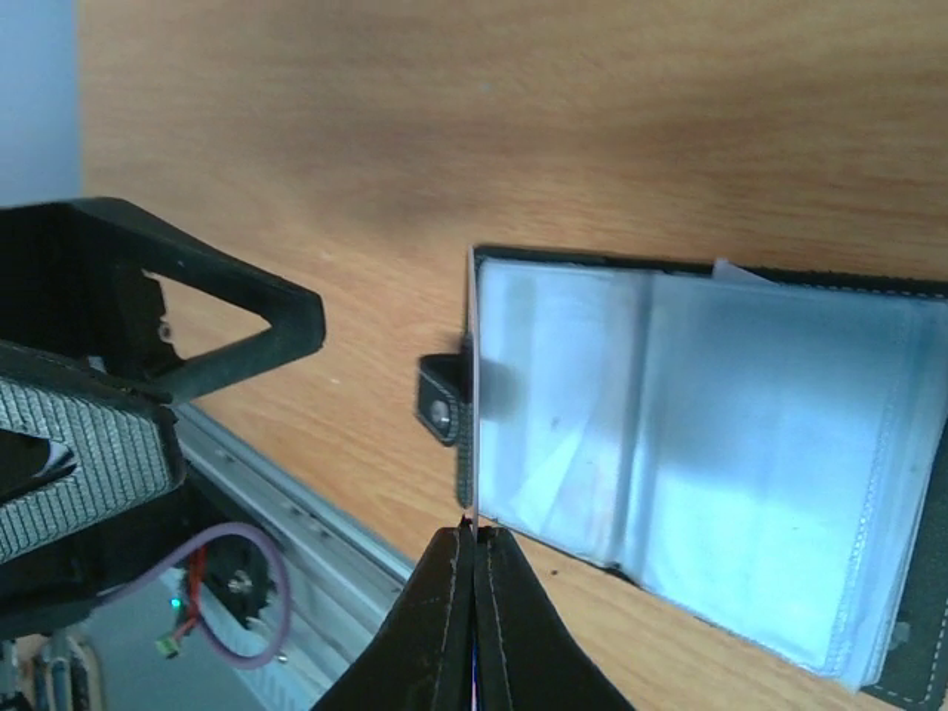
How much more forward travel do the fingers need to be level with the card holder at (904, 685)? Use a full sentence.
Answer: The remaining forward travel before the fingers are even with the card holder is 0.8 in.
Is the card holder leftward or rightward of the gripper? Tell me briefly.
Answer: The card holder lies to the gripper's right.
Would the jaws have to travel up or down in the wrist-cam image to be aimed directly at the card holder? Use a full sentence.
Answer: For pointing at the card holder, the required shift in the wrist image is down.
